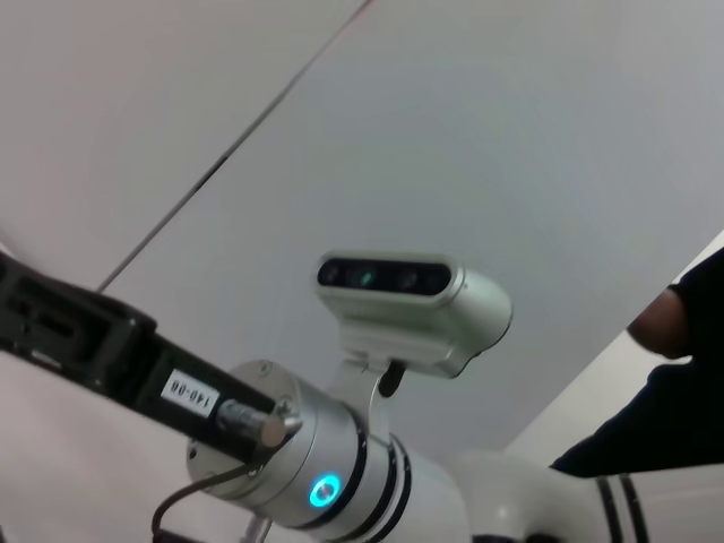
Pixel <325, 442> is less than 40 cm from camera, true? Answer yes or no.
Answer: yes
Pixel <163, 456> is how far from the camera?
Answer: 54.5 cm
Estimate how far pixel <497, 147> lies from pixel <707, 166> in the physical scene.
Answer: 19.4 cm
